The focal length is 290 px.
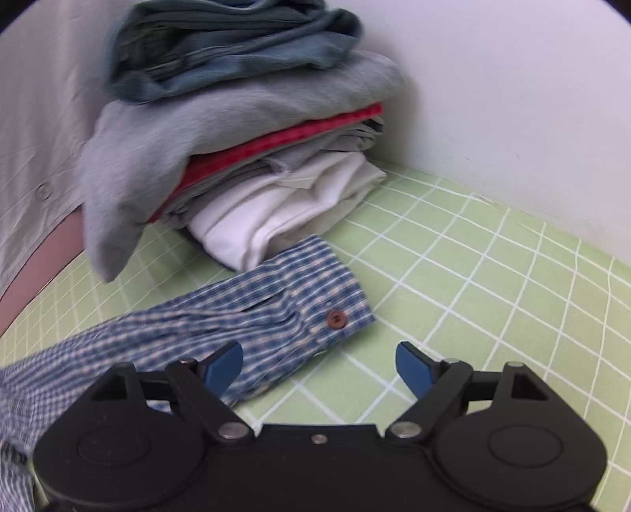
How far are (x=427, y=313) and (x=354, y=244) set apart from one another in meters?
0.095

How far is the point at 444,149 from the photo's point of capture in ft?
0.997

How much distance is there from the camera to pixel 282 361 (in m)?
0.181

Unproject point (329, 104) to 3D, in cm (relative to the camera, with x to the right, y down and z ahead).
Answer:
(0.7, -14.8, 22.7)

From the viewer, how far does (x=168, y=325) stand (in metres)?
0.199

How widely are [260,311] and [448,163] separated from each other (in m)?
0.272

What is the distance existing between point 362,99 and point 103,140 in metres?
0.246

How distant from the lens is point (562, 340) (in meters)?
0.165

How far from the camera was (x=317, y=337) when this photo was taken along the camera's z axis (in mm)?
185

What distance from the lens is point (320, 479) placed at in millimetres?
43

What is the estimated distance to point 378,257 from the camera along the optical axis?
25.1 centimetres

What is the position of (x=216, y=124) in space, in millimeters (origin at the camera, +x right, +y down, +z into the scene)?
(-77, -110, 187)

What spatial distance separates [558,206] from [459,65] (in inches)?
7.00

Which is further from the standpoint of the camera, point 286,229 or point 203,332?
point 286,229

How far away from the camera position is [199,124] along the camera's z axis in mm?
181

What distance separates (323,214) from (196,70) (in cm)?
18.0

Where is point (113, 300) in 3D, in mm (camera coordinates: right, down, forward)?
(-235, 30, 270)

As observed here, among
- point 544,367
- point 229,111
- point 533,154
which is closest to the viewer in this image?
point 544,367

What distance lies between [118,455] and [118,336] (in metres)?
0.199

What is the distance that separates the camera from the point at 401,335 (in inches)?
7.75

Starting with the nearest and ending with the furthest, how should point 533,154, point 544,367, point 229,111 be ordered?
point 544,367, point 229,111, point 533,154

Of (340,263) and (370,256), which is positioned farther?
(370,256)
